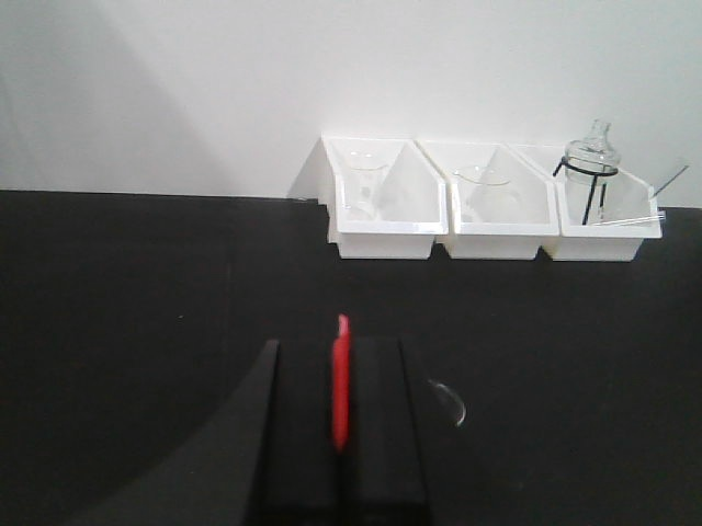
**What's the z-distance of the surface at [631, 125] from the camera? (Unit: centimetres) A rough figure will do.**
95 centimetres

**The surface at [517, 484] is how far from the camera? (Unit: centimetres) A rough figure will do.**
45 centimetres

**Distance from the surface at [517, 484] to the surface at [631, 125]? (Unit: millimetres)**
739 millimetres

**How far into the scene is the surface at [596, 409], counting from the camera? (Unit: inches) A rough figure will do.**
21 inches

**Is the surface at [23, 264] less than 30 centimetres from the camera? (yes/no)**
no

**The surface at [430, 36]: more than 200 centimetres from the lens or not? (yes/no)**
no

